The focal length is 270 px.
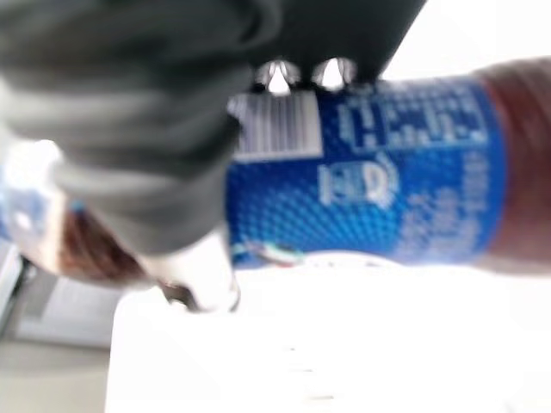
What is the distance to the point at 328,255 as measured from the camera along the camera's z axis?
3.22 inches

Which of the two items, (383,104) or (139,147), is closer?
(139,147)

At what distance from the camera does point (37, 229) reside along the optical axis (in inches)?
3.26

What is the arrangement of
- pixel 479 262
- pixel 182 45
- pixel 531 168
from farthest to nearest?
1. pixel 479 262
2. pixel 531 168
3. pixel 182 45

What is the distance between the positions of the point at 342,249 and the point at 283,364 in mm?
93

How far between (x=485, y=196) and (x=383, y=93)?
0.133 feet

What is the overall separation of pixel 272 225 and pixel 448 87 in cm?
6.4

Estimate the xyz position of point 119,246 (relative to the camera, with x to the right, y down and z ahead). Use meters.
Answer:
(-0.043, 0.008, 0.081)

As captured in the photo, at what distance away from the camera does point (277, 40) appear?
71 mm

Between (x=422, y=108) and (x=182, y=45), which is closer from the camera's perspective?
(x=182, y=45)

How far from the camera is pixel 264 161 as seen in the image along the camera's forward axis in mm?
77

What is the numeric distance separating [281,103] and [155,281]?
0.207 feet

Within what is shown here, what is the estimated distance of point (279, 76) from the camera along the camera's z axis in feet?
0.29

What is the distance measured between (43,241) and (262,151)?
0.237 ft

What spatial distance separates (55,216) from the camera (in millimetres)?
80

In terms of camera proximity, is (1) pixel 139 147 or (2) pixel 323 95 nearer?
(1) pixel 139 147

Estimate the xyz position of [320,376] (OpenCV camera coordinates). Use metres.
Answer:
(0.030, 0.082, 0.142)

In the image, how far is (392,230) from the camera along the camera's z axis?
85 millimetres

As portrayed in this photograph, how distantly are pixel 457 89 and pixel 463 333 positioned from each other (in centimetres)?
14.1

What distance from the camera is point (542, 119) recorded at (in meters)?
0.07

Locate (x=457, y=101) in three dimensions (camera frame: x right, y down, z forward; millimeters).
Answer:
(54, -33, 75)

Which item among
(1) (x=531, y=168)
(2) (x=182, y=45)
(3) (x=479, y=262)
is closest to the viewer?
(2) (x=182, y=45)

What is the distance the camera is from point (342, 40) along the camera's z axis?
73 millimetres
